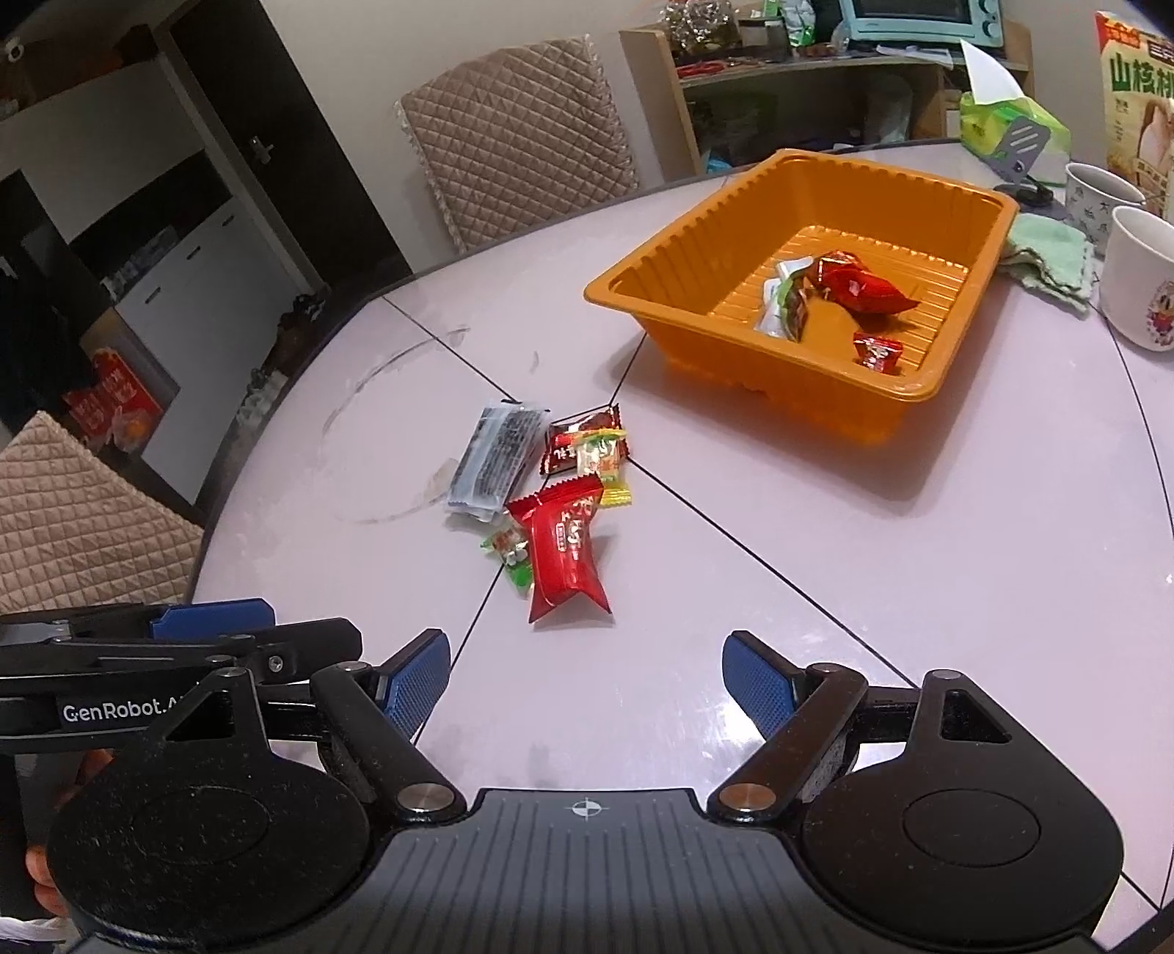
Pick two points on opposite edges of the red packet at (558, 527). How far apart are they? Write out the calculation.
Real span: about 5.7 cm
Edges: (553, 484), (567, 599)
Span in pixels = sqrt((567 - 553)^2 + (599 - 484)^2) = 116 px
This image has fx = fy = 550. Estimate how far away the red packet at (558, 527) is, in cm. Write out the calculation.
Depth = focal length * real span / span in pixels = 550 * 5.7 / 116 = 27.0 cm
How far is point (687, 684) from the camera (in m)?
0.230
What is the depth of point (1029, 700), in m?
0.167
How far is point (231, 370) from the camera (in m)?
2.126
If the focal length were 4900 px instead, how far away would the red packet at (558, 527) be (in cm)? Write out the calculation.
Depth = focal length * real span / span in pixels = 4900 * 5.7 / 116 = 240.8 cm
